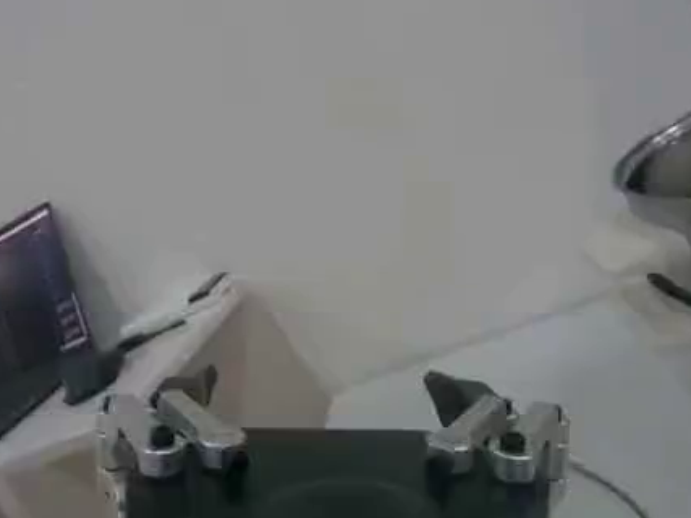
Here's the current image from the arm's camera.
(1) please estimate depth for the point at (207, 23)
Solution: 68.1 cm
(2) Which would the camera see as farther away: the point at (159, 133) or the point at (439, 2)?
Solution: The point at (159, 133)
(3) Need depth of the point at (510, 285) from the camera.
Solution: 73.1 cm
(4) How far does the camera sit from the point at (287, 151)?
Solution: 71.9 cm
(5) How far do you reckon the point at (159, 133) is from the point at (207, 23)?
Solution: 16.6 cm
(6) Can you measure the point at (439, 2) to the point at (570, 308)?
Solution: 41.7 cm
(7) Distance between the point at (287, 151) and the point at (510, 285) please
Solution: 34.8 cm
